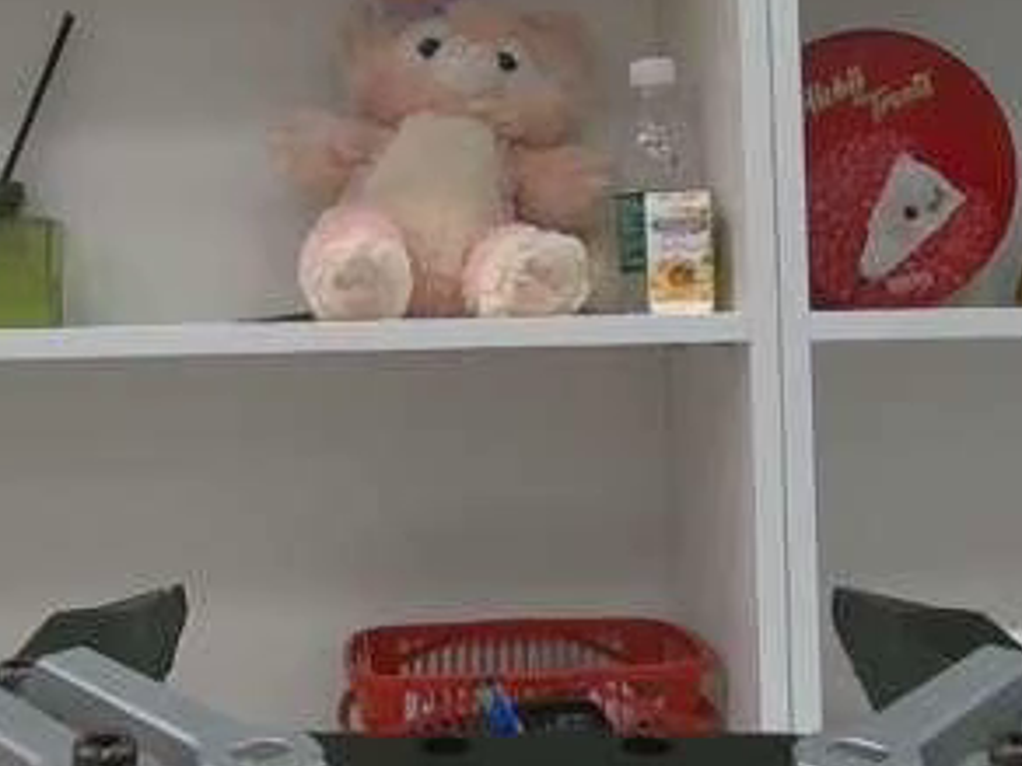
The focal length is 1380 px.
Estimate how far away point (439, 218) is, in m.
0.897
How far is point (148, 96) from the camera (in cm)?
101.3
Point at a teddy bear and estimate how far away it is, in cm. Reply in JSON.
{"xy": [456, 183], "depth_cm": 91.0}
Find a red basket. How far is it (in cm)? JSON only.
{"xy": [645, 673], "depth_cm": 84.5}
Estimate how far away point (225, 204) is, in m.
1.013
